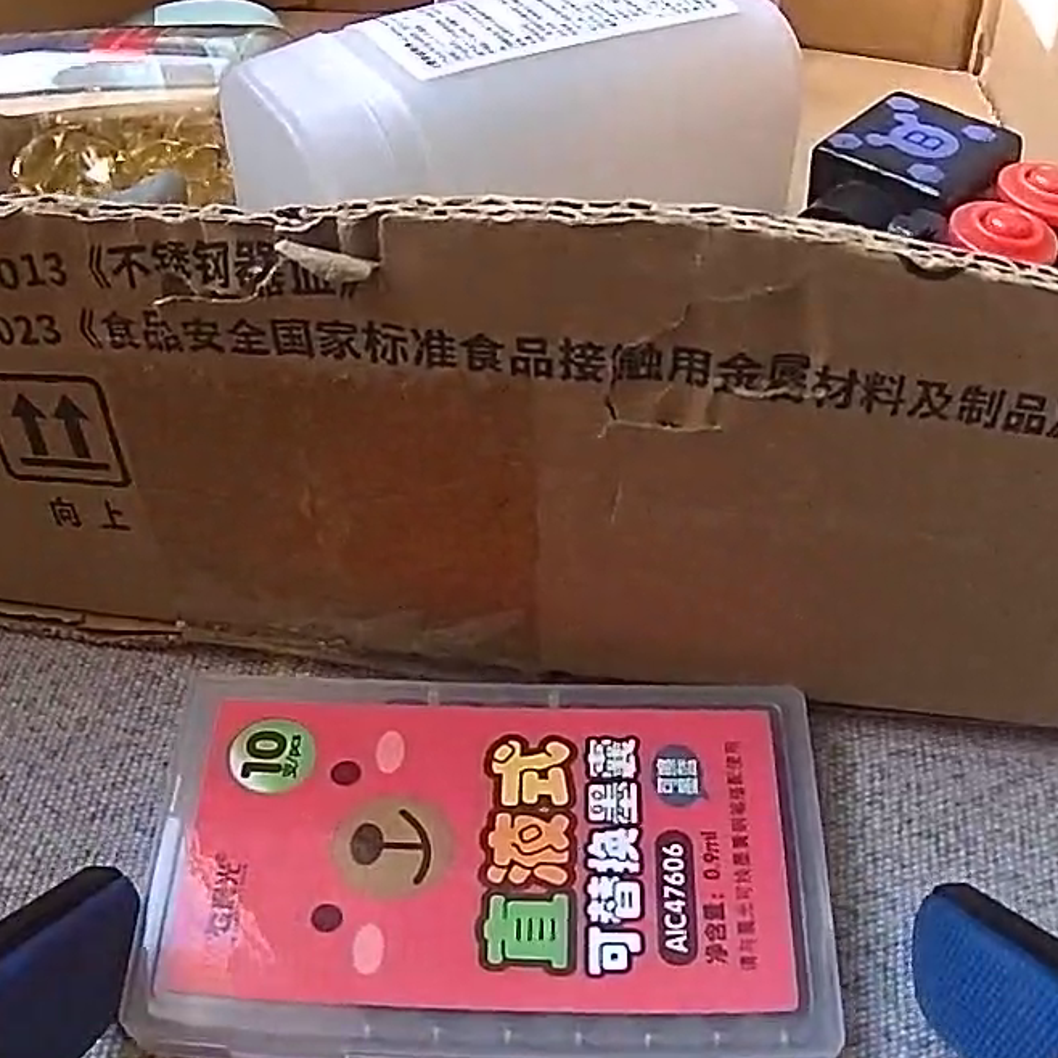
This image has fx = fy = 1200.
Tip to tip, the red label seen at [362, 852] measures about 8.0cm.
